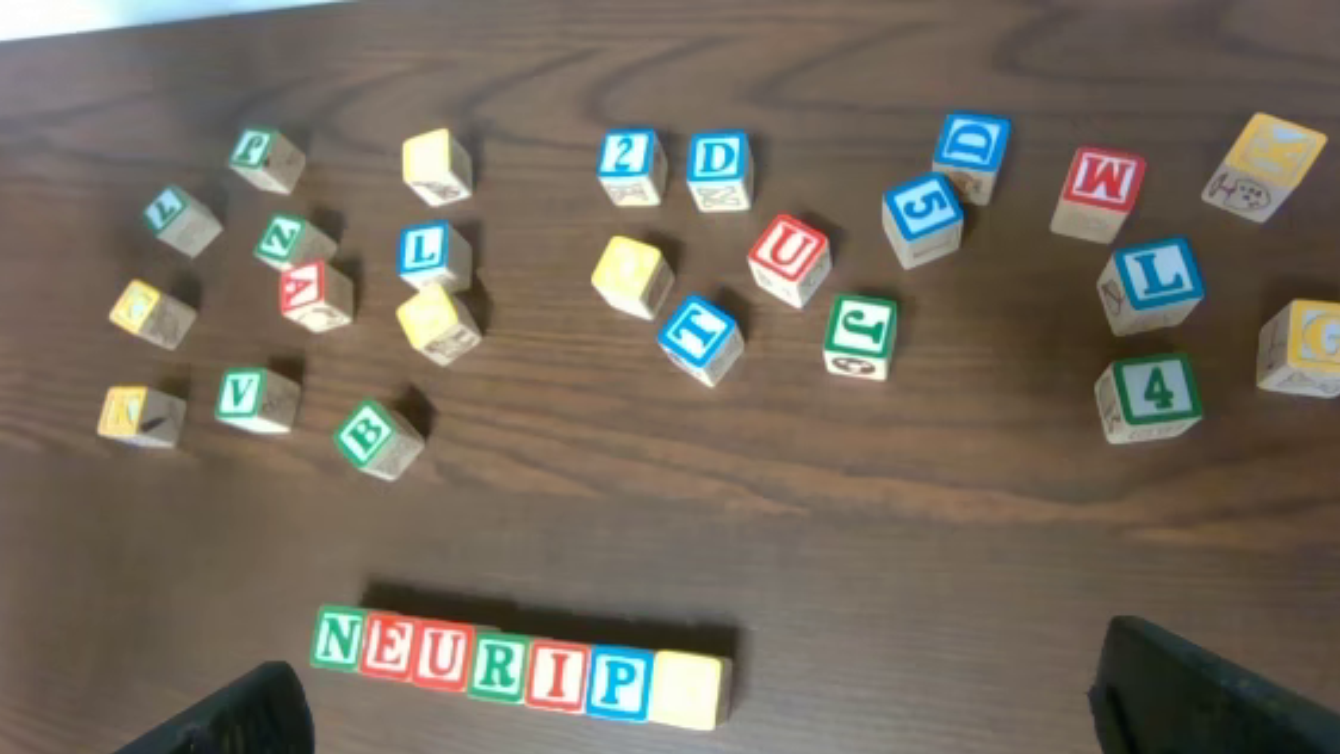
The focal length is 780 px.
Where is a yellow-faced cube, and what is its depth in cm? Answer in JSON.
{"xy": [630, 277], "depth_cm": 40.4}
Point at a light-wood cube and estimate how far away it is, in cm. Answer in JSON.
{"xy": [149, 311], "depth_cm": 48.7}
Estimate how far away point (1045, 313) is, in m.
0.375
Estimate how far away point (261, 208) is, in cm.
53.0
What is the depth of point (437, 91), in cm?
51.9
